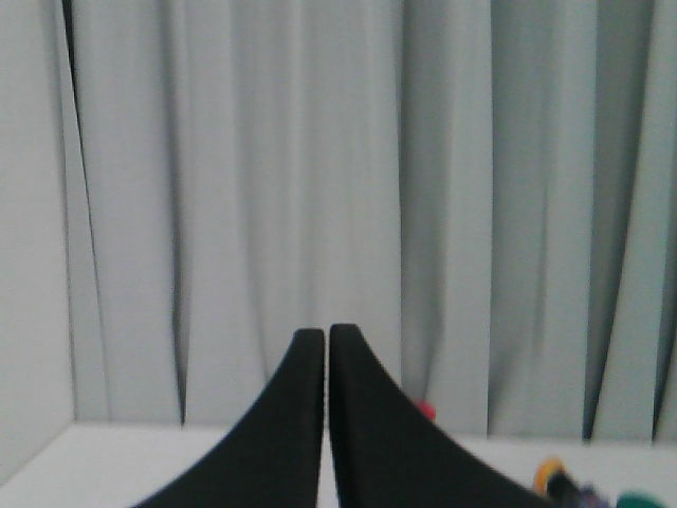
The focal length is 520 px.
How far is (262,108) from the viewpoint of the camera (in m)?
0.626

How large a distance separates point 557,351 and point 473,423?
141 millimetres

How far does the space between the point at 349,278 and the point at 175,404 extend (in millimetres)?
285

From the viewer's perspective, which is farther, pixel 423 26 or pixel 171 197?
pixel 171 197

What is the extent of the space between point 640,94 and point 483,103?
17.3cm

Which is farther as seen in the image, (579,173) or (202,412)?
(202,412)

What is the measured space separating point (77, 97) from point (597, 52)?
60.7 cm

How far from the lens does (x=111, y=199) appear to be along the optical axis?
2.075 ft

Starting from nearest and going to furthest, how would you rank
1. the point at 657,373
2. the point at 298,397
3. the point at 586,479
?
the point at 298,397 < the point at 586,479 < the point at 657,373

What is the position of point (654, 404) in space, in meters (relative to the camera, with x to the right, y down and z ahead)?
(0.393, 0.217, 0.652)

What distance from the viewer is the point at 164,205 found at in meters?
0.641

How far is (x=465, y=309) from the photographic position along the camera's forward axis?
631 millimetres

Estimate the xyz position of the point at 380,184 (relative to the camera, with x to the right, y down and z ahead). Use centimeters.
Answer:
(4.9, -5.4, 60.9)

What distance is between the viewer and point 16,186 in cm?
56.6

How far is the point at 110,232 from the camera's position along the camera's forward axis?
639mm

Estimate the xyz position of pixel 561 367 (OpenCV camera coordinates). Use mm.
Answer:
(274, 169, 644)

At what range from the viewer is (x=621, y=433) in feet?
2.153

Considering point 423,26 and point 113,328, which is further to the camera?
point 113,328

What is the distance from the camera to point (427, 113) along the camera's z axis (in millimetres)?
610

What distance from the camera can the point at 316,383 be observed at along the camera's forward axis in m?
0.094

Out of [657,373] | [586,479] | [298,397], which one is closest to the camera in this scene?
[298,397]

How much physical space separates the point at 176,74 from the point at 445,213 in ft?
1.166

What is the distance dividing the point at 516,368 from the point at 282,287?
12.29 inches
